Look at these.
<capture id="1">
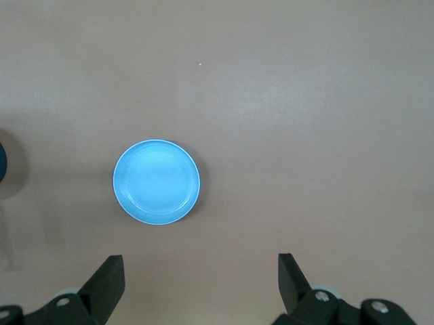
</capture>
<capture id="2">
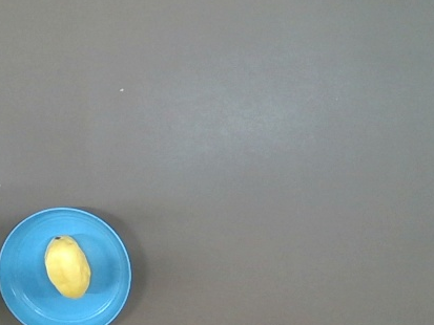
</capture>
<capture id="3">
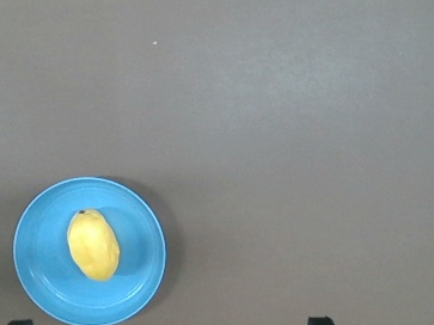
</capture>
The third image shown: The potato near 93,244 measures 5.7 centimetres across.
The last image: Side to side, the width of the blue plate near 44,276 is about 19.6 centimetres.
